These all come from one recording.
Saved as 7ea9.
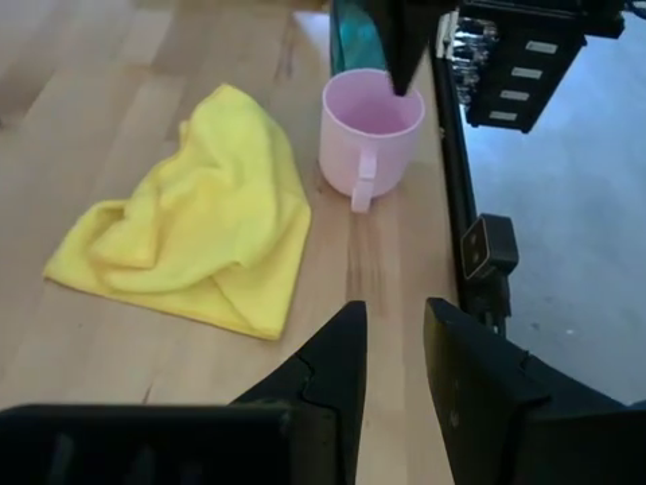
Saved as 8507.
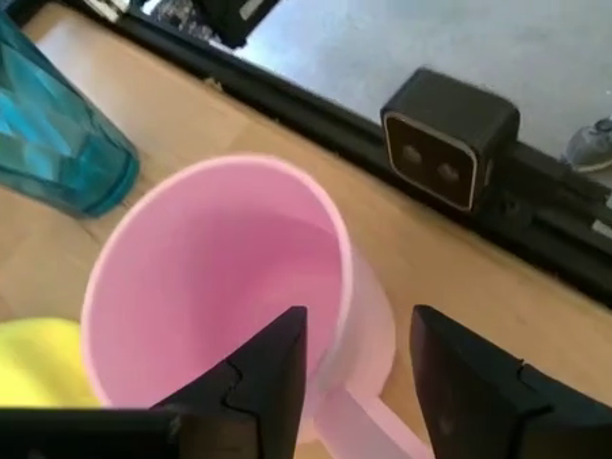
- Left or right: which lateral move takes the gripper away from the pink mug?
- right
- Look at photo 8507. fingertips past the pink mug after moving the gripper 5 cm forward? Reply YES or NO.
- NO
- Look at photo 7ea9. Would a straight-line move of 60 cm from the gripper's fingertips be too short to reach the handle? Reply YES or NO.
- NO
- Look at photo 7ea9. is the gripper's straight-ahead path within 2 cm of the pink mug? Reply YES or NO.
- NO
